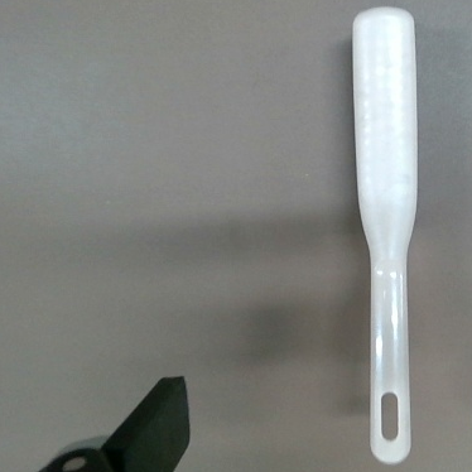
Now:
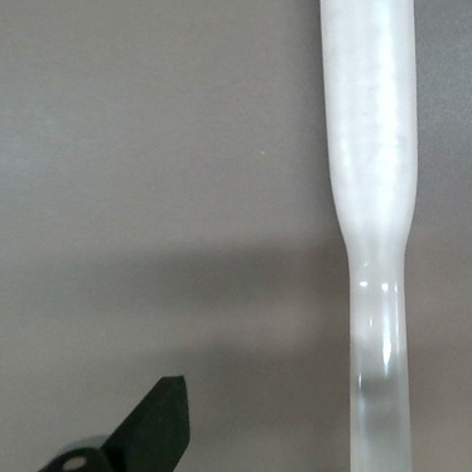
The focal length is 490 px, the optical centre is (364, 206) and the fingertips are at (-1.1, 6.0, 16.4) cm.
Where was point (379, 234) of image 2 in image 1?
[390, 240]
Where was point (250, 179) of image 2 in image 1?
[295, 188]
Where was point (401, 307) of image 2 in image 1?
[405, 287]
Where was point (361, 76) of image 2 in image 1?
[380, 135]
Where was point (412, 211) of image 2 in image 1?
[413, 223]
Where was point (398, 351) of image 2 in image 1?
[402, 315]
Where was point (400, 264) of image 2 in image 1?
[404, 259]
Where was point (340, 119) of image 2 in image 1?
[365, 163]
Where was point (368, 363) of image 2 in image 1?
[383, 323]
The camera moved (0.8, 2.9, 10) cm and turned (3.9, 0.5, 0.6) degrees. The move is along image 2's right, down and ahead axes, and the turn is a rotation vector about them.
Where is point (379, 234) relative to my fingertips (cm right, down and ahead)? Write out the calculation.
Match in image 1: (390, 240)
Lens distortion: small
Without the rotation = (390, 240) rotated by (-3.9, -0.5, -0.6) degrees = (386, 273)
Shift in y = 273 − 234 = 39 px
Pixels from centre = 273 − 206 = 67 px
Depth = (focal length × move down − pixels from centre × move ahead) ÷ shift = (490 × 2.9 − 67 × 10) ÷ 39 = (1421 − 670) ÷ 39 = 751 ÷ 39 = 19.3 cm
Right of the camera = (x − centre x) × depth ÷ focal length = (379 − 364) × 19.3 ÷ 490 = 0.6 cm
Down from the camera = (y − centre y) × depth ÷ focal length = (234 − 206) × 19.3 ÷ 490 = 1.1 cm
Offset = (right, down, depth) − fingertips = (0.6, 1.1, 19.3) − (-1.1, 6.0, 16.4) = (1.7, -4.9, 2.9) cm
Would the fingertips close on that exact spot? no
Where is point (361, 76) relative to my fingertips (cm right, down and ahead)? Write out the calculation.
Match in image 1: (380, 135)
Lens distortion: small
Without the rotation = (380, 135) rotated by (-3.9, -0.5, -0.6) degrees = (375, 169)
Shift in y = 169 − 76 = 93 px
Pixels from centre = 169 − 206 = -37 px
Depth = (focal length × move down − pixels from centre × move ahead) ÷ shift = (490 × 2.9 − (-37) × 10) ÷ 93 = (1421 − (-370)) ÷ 93 = 1791 ÷ 93 = 19.3 cm
Right of the camera = (x − centre x) × depth ÷ focal length = (361 − 364) × 19.3 ÷ 490 = -0.1 cm
Down from the camera = (y − centre y) × depth ÷ focal length = (76 − 206) × 19.3 ÷ 490 = -5.1 cm
Offset = (right, down, depth) − fingertips = (-0.1, -5.1, 19.3) − (-1.1, 6.0, 16.4) = (1.0, -11.1, 2.9) cm
Would the fingertips close on that exact spot? no
